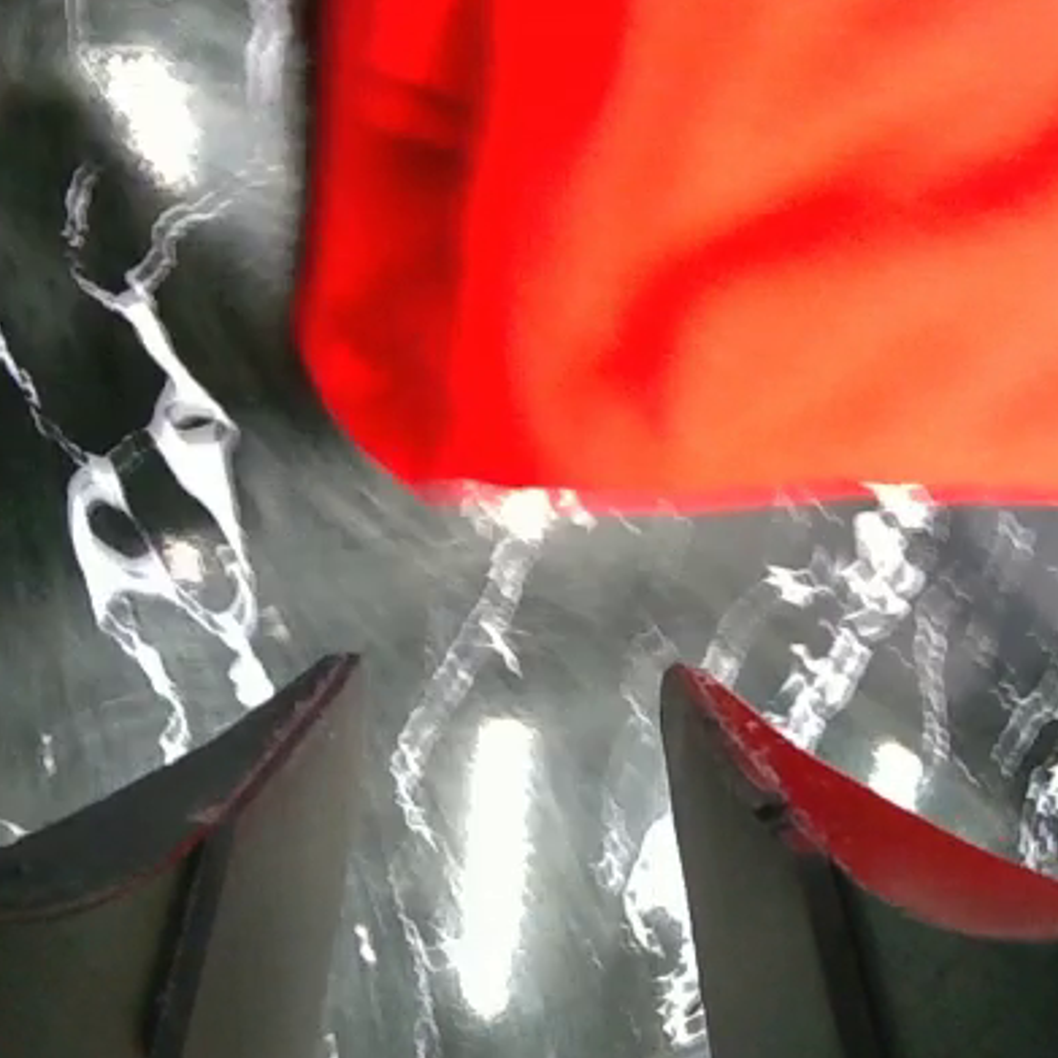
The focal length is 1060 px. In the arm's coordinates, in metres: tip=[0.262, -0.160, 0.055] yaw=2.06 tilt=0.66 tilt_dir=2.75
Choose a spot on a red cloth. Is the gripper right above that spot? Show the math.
Red cloth: at (729, 193)
Where the gripper would land: (394, 568)
Error right in the image ≈ 0.041 m
Error up in the image ≈ 0.063 m
Image right, in the arm's axes = (cos(yaw), sin(yaw)) = (cos(2.06), sin(2.06)) = (-0.470, 0.883)
Image up, in the arm's axes = (-sin(yaw), cos(yaw)) = (-0.883, -0.470)
Move = error right * image right + error up * image up = 0.041 * (-0.470, 0.883) + 0.063 * (-0.883, -0.470) = (-0.075, 0.007) m
Goal = tip + move = (0.262, -0.160) + (-0.075, 0.007) = (0.187, -0.153) m
Length of the move = sqrt((-0.075)^2 + 0.007^2) = 0.075 m
Lined up (within 0.02 m)? 0.075 >= 0.02, so no
